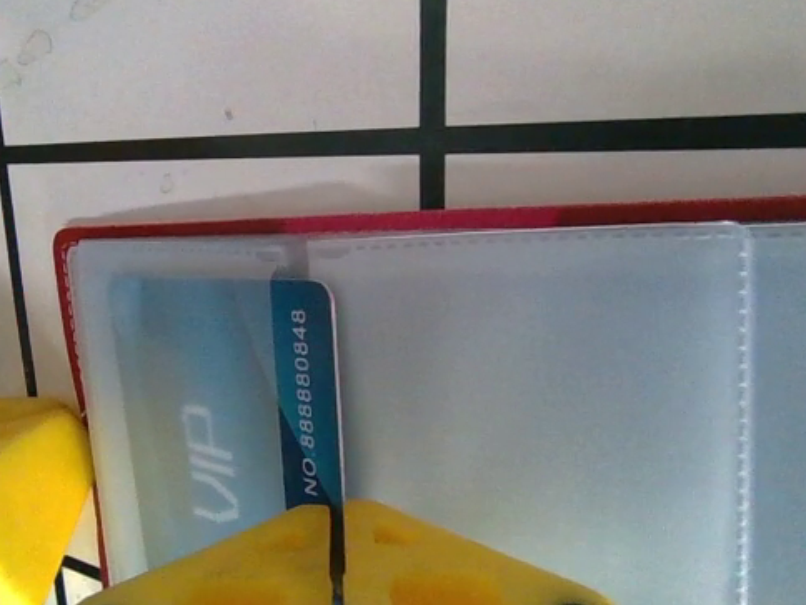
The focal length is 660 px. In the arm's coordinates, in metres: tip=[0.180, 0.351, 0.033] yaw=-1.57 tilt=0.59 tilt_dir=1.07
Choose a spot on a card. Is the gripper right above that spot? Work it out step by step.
Card: at (303, 390)
Spot straight below the gripper: (371, 506)
Offset right in the image ~ -0.010 m
Offset up in the image ~ 0.018 m
Image right, in the arm's axes = (cos(yaw), sin(yaw)) = (cos(-1.57), sin(-1.57)) = (0.001, -1.000)
Image up, in the arm's axes = (-sin(yaw), cos(yaw)) = (1.000, 0.001)
Move = offset right * image right + offset up * image up = -0.010 * (0.001, -1.000) + 0.018 * (1.000, 0.001) = (0.018, 0.010) m
New position = tip + move = (0.180, 0.351) + (0.018, 0.010) = (0.198, 0.361) m
Distance to move = sqrt(0.018**2 + 0.010**2) = 0.021 m
Lined up (within 0.02 m)? 0.021 >= 0.02, so no
